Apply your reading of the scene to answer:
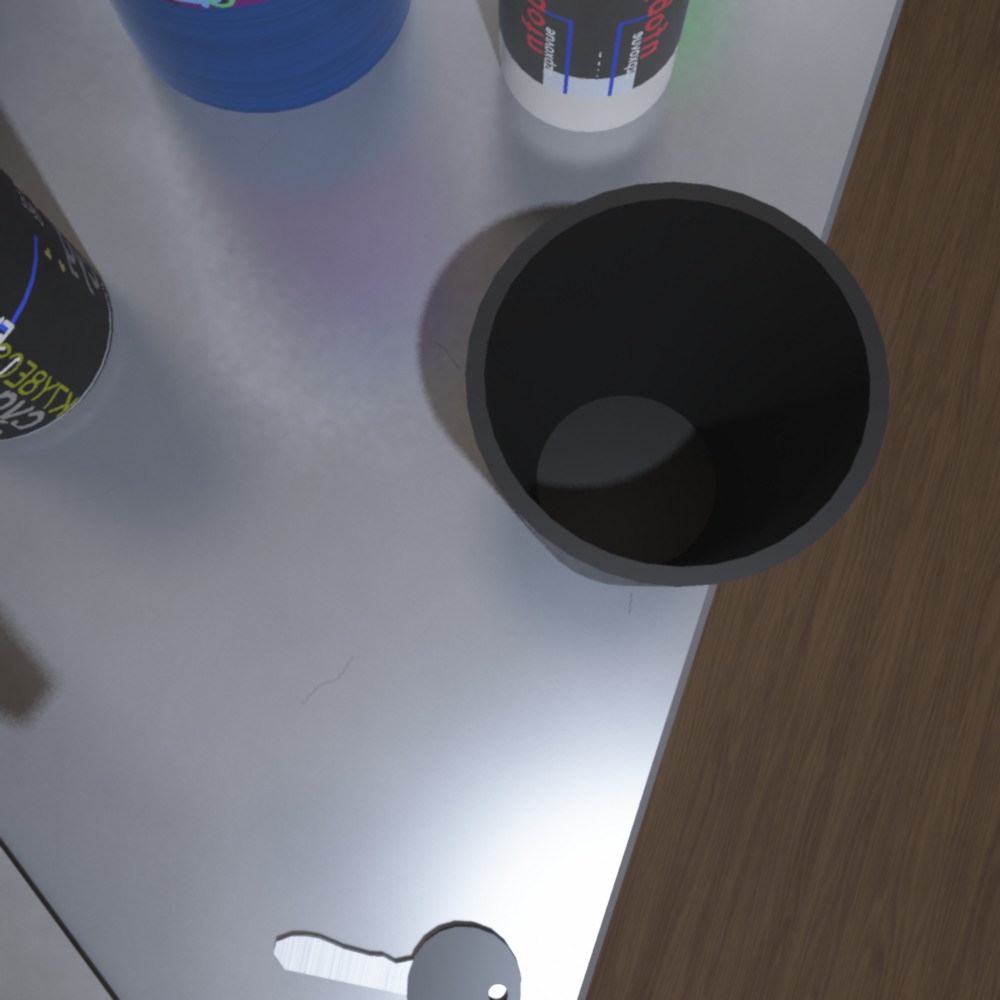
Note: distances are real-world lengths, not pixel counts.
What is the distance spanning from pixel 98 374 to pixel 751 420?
0.151m

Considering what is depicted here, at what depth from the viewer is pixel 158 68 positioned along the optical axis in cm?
26.0

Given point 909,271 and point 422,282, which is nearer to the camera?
point 422,282

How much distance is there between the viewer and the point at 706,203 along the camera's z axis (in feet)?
0.567

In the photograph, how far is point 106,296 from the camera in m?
0.250

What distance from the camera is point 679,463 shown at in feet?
0.789

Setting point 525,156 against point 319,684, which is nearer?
point 319,684

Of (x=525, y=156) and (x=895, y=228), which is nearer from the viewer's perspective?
(x=525, y=156)

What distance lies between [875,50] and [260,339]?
0.169m

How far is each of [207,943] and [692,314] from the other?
16.5 cm

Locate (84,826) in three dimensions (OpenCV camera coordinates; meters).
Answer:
(-0.090, 0.071, 0.230)

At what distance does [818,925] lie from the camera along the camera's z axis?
34.67 inches

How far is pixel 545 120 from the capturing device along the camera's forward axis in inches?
10.31

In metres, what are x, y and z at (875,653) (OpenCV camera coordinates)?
(0.329, 0.134, 0.926)

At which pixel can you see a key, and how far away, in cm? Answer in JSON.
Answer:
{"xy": [421, 977], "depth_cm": 22.0}

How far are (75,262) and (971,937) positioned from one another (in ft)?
2.977

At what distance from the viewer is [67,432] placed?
248 millimetres

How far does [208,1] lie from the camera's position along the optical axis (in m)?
0.223
